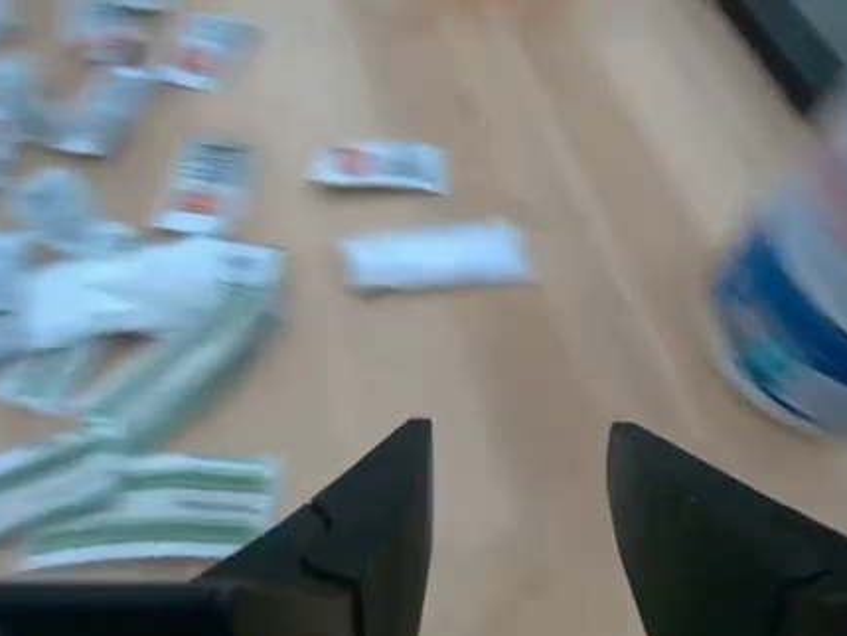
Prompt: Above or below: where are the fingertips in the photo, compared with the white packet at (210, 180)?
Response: Below

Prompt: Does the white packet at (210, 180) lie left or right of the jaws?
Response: Left

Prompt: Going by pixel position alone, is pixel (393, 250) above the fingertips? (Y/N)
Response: Y

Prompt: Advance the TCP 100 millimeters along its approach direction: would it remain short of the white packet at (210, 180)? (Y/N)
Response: Y

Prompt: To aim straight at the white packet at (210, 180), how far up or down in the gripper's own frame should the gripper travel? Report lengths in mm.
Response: 26 millimeters up

